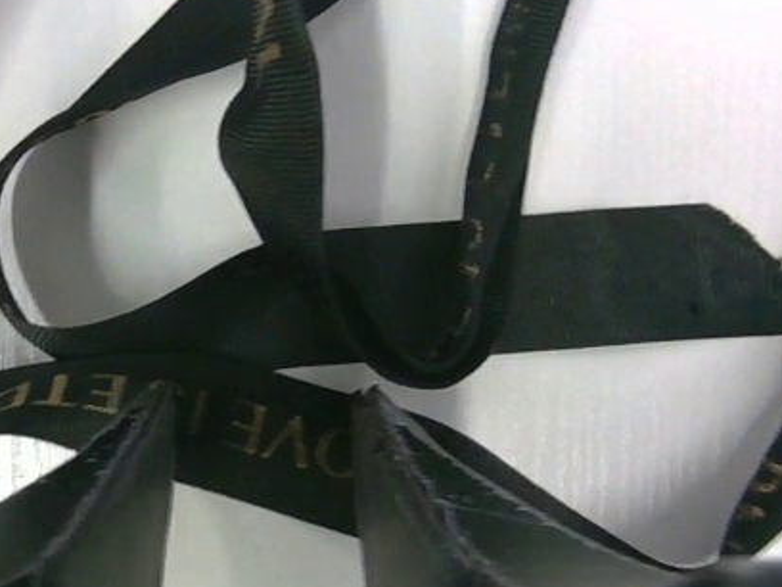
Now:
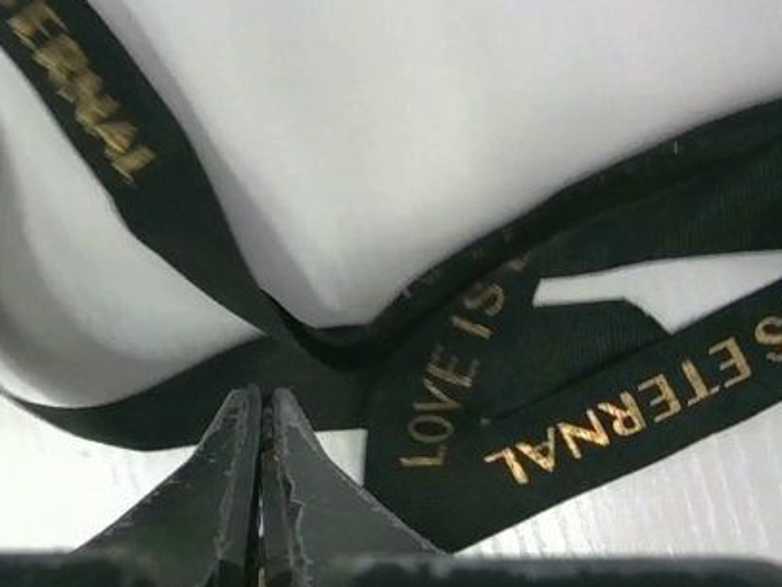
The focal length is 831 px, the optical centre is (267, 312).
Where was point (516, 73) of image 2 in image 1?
out of view
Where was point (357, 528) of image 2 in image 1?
on the gripper
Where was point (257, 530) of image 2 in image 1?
on the gripper
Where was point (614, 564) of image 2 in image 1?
on the gripper
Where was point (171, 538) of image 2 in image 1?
on the gripper
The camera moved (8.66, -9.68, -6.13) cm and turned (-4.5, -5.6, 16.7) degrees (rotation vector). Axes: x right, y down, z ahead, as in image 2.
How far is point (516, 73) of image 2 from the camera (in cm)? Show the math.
Same point in image 1: out of view, so can't triangulate
Depth by eye ≈ 18.5 cm
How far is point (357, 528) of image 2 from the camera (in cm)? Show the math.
Same point in image 1: it moves with the camera, so can't triangulate
Depth by eye ≈ 8.5 cm
